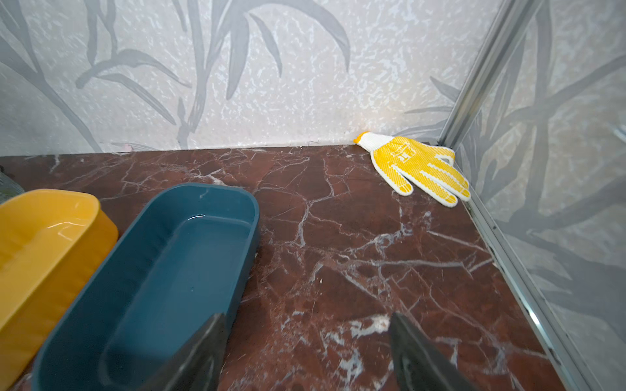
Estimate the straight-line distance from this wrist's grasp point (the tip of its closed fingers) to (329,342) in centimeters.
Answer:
20.1

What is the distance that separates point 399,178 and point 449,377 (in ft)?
1.23

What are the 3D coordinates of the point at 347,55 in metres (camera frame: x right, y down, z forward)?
(0.075, -0.240, 0.401)

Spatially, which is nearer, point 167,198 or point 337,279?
point 337,279

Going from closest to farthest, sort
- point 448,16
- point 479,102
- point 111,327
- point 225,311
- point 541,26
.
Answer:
point 225,311, point 111,327, point 541,26, point 448,16, point 479,102

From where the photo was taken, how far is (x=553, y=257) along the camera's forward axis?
30.8 cm

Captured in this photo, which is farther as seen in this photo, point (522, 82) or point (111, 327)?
point (522, 82)

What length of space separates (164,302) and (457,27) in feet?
1.98

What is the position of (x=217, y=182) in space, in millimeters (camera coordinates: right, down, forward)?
(-174, -24, 428)

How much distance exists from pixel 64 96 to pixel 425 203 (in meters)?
0.72

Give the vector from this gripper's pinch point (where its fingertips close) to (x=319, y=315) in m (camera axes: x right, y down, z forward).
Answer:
(0.016, 0.091, 0.184)

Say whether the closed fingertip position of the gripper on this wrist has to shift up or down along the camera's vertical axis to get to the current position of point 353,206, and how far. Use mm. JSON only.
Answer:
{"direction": "up", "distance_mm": 35}

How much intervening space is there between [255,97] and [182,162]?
7.94 inches

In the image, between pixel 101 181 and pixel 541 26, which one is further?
pixel 101 181

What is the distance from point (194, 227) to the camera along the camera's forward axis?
0.36m

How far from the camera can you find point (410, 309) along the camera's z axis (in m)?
0.28

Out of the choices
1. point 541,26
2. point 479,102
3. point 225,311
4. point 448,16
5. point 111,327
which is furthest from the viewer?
point 479,102

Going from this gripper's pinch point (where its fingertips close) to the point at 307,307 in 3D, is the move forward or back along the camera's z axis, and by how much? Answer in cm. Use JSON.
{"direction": "forward", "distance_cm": 19.0}

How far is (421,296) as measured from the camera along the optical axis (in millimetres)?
288

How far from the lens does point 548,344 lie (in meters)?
0.26

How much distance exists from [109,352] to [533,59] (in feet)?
2.19

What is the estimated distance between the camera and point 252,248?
28.7 cm

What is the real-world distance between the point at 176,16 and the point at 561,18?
0.56 m

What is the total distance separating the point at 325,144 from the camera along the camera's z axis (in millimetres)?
514

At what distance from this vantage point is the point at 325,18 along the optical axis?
14.41 inches

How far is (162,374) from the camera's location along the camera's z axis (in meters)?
0.06

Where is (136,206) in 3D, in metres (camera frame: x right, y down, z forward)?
(-0.309, 0.018, 0.398)
